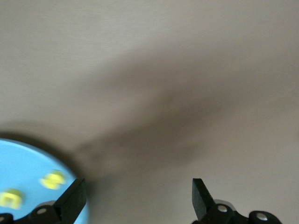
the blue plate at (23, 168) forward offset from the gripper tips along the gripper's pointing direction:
5.7 centimetres
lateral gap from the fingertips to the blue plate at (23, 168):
Left by 14.8 centimetres
